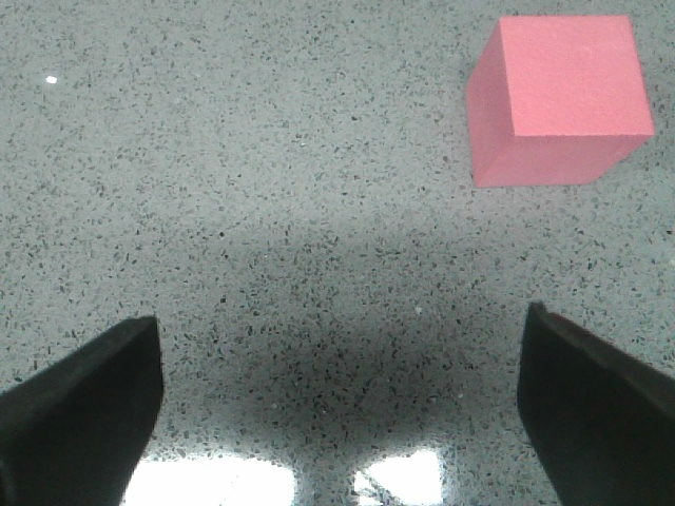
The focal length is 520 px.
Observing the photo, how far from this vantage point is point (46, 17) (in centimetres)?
29.0

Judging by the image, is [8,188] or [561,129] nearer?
[561,129]

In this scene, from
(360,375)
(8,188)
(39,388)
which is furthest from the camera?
(8,188)

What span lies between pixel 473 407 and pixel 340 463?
6.5 centimetres

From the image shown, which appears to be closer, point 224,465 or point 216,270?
point 224,465

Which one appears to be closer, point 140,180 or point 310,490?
point 310,490

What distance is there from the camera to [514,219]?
0.27 meters

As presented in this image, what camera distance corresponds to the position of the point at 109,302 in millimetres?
246

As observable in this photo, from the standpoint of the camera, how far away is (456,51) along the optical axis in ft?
0.96

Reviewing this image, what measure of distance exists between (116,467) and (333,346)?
16.5 centimetres

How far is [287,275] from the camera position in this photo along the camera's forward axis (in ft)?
0.83

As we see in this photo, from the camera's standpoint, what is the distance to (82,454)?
0.239 feet

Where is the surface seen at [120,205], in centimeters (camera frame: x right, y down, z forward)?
(-10.9, -1.2, 26.0)

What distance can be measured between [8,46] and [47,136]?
2.41 inches

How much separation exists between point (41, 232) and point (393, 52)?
206 mm

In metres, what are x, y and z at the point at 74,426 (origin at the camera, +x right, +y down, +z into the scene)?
(-0.036, 0.027, 0.071)

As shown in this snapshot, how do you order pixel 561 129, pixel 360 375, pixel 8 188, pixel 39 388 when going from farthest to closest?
pixel 8 188 > pixel 360 375 > pixel 561 129 > pixel 39 388

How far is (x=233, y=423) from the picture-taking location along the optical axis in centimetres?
23.2

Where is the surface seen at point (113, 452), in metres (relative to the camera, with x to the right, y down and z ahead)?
(-0.035, 0.035, 0.081)

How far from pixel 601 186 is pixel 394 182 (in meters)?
0.11

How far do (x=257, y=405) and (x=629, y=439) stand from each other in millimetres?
186

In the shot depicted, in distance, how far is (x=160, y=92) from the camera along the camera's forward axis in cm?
27.9

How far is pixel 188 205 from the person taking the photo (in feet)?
0.86
